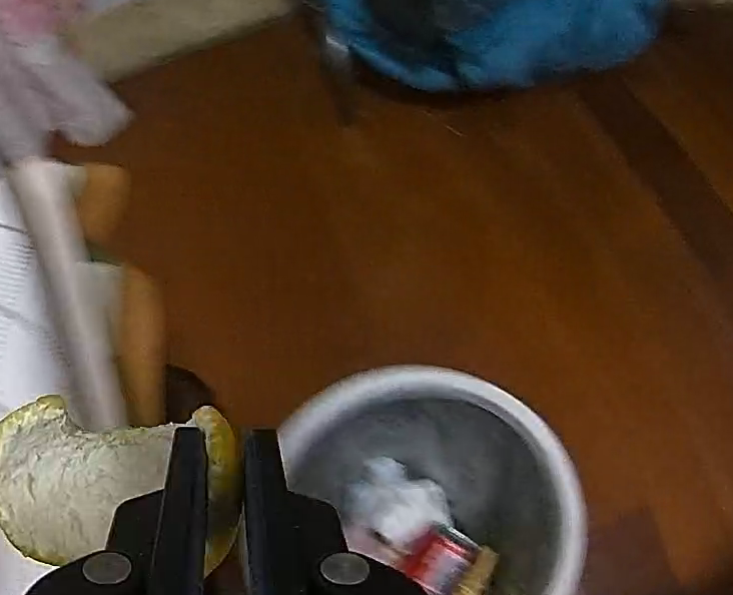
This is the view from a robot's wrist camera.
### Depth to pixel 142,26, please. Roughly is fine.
47 in

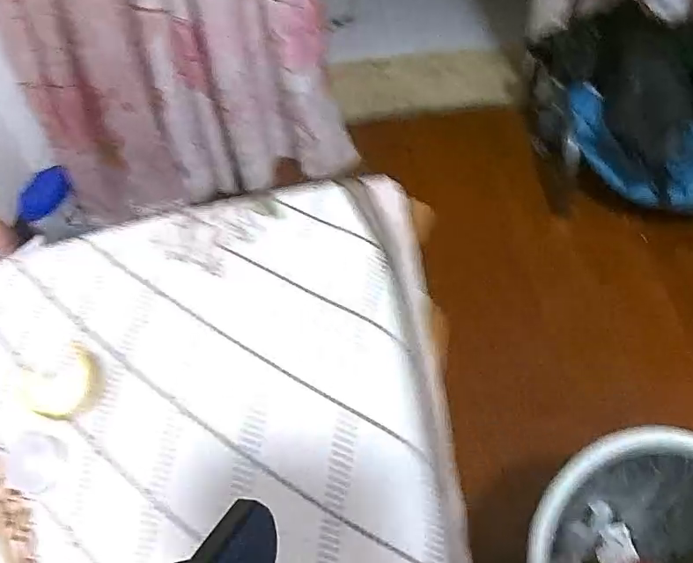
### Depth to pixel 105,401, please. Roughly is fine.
13 in

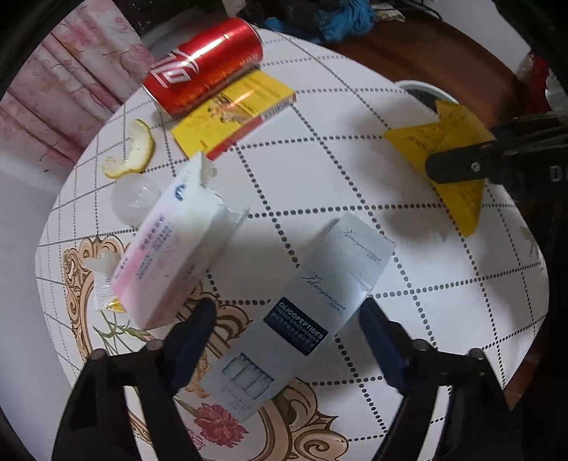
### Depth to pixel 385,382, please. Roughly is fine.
4 in

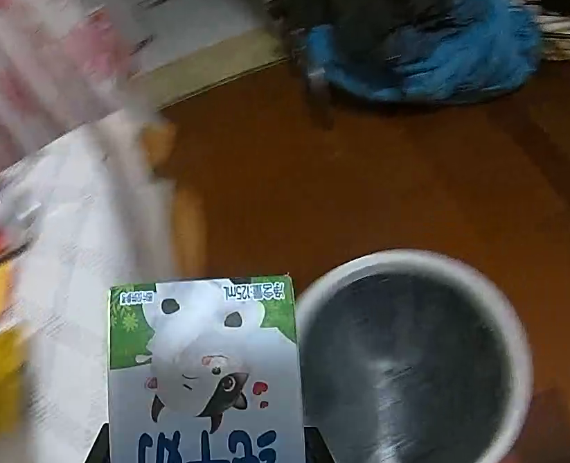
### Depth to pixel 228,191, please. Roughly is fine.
36 in

